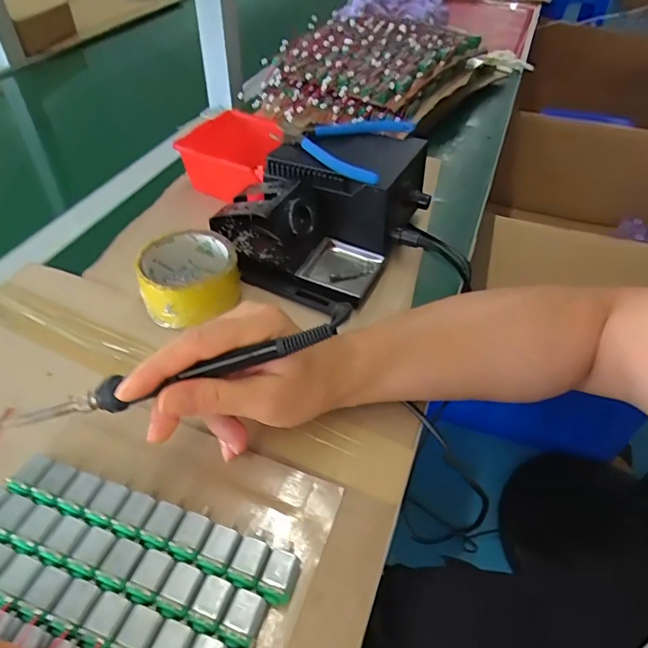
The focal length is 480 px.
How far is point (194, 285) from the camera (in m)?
0.411
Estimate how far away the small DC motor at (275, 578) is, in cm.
28.2
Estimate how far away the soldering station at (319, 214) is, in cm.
49.1
